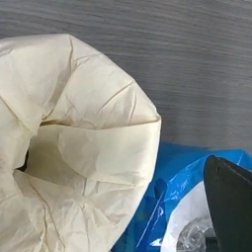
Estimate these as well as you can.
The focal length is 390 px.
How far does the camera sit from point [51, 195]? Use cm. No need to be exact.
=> 17 cm
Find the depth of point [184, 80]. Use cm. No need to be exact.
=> 34 cm
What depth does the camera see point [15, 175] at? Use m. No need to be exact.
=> 0.16 m
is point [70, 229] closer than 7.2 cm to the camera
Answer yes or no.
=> no
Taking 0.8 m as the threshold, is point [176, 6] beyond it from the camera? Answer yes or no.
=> no
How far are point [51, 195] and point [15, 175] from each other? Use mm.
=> 21 mm
